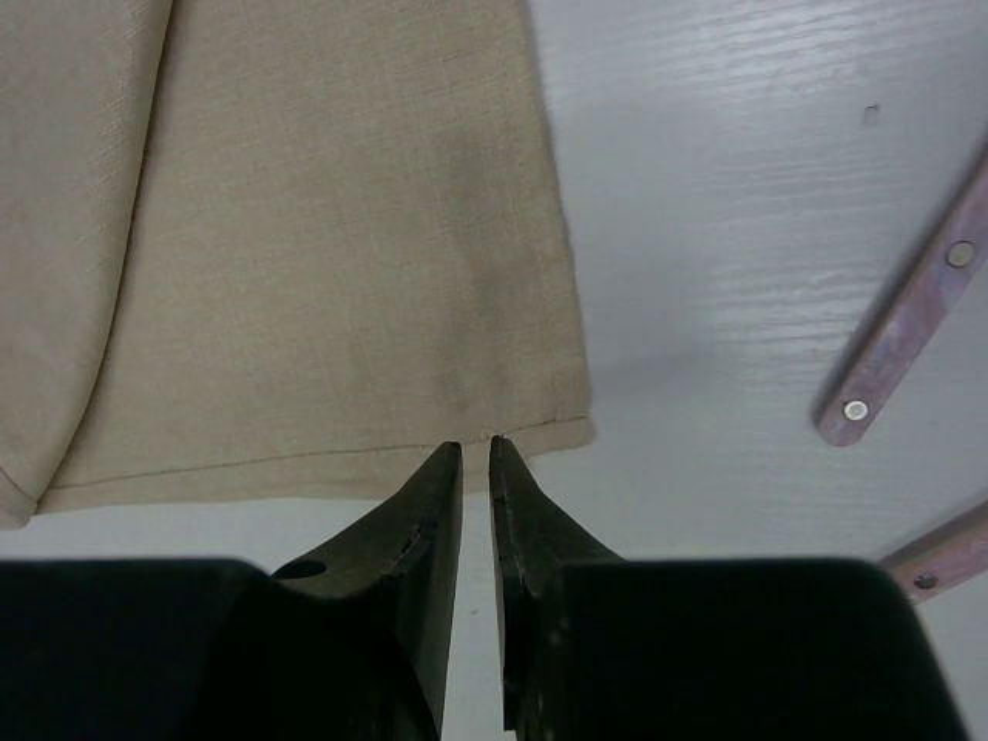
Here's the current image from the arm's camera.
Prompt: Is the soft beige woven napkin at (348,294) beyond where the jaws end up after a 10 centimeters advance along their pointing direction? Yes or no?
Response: no

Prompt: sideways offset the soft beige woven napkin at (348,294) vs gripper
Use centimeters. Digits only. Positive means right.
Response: -4.1

